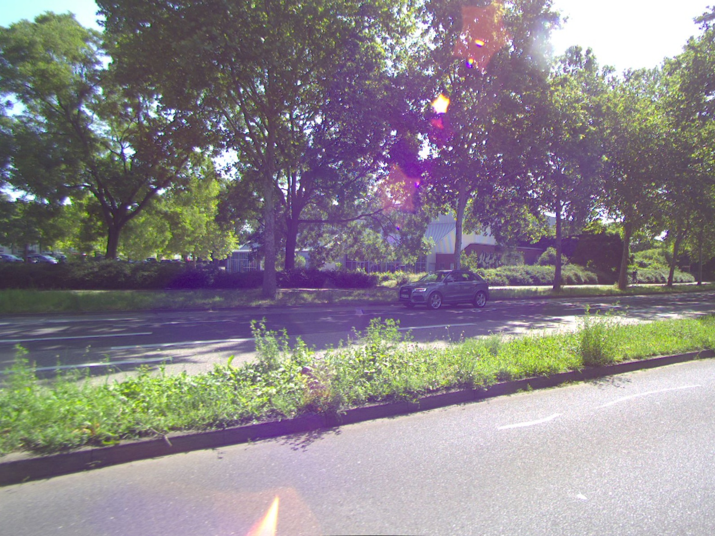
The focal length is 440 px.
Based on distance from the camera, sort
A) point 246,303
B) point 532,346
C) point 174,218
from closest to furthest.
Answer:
point 532,346
point 246,303
point 174,218

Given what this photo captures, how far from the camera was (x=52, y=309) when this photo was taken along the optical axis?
13.9m

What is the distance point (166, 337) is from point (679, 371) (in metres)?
9.28

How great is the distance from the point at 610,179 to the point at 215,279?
26154 millimetres

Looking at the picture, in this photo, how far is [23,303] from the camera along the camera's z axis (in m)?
14.2

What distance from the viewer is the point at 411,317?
511 inches

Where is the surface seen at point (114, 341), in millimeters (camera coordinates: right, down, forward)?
(-4640, 1352, 8635)

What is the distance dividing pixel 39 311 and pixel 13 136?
10491 millimetres

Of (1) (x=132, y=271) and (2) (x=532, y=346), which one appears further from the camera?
(1) (x=132, y=271)

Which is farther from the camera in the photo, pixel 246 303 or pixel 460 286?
pixel 460 286

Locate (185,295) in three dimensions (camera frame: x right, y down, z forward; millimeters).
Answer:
(-7049, 1095, 18392)

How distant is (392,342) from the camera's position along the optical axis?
6.56 m

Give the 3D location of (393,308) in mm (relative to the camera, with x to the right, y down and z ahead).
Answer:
(1357, 1428, 16118)

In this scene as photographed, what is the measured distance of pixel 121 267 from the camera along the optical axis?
23.7 meters

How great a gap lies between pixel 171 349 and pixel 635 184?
1349 inches

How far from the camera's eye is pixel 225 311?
14386 millimetres

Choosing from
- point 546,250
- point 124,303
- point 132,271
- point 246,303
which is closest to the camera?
point 124,303

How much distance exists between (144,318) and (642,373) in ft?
39.3

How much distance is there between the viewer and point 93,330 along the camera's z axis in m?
9.97

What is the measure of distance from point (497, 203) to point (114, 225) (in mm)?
25455

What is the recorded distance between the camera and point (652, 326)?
9068 millimetres

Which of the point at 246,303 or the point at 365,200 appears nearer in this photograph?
the point at 246,303

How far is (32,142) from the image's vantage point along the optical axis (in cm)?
2148
